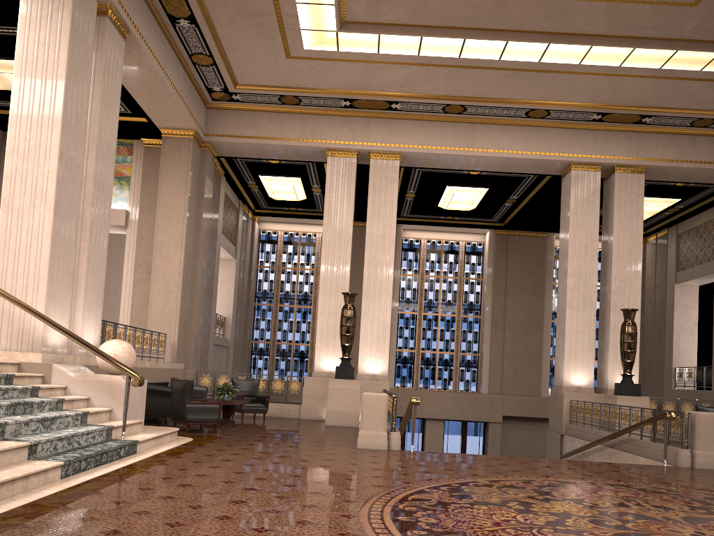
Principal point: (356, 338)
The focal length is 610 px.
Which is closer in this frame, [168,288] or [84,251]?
[84,251]

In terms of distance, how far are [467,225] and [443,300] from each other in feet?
8.87

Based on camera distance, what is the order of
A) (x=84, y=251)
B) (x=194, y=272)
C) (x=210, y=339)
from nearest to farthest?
(x=84, y=251), (x=194, y=272), (x=210, y=339)

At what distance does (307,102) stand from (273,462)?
9.86 metres

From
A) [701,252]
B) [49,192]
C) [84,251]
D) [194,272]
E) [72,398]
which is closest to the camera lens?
[72,398]

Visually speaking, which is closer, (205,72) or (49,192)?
(49,192)

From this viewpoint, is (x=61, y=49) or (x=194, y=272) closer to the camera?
(x=61, y=49)

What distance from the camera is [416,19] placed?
11.0m

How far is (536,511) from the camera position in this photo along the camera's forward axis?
5139 millimetres

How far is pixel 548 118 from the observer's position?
46.6 ft

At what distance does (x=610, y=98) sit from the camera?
43.4ft

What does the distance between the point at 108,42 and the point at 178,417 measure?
19.0 ft

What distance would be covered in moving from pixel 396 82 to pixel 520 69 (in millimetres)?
2565

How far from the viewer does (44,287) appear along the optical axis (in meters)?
7.90

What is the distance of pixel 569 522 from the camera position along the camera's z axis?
15.8 feet

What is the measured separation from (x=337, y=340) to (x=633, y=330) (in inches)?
253

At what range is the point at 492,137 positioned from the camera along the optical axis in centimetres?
1440

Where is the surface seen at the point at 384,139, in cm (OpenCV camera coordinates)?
(65, -467, 1441)

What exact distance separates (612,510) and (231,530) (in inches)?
133

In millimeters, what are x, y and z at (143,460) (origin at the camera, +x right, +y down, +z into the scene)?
(-2293, 1309, 6613)

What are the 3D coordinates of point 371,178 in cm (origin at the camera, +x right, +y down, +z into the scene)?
(34, -379, 1453)

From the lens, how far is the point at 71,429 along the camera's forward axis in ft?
21.2

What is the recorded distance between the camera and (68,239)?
27.6 feet
